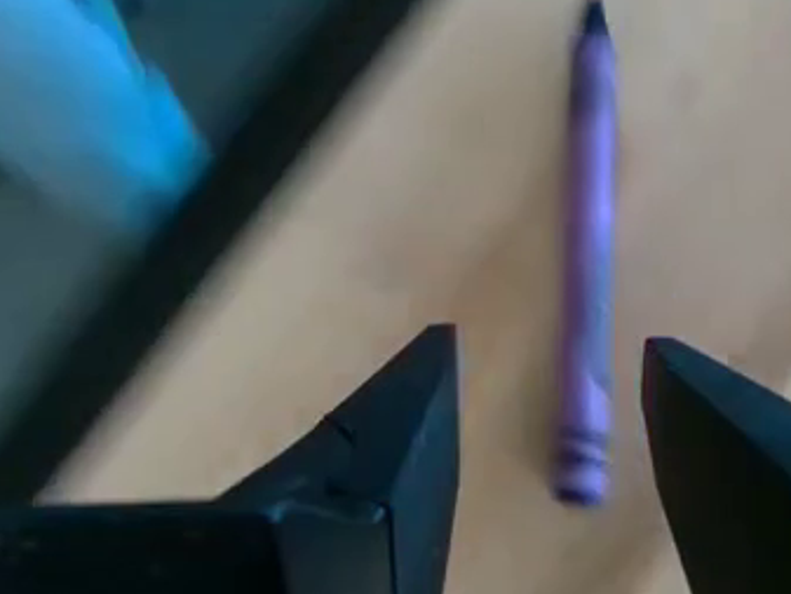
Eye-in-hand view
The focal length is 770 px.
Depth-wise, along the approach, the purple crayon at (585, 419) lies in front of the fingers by 2 cm.
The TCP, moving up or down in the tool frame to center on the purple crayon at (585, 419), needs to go 2 cm down.
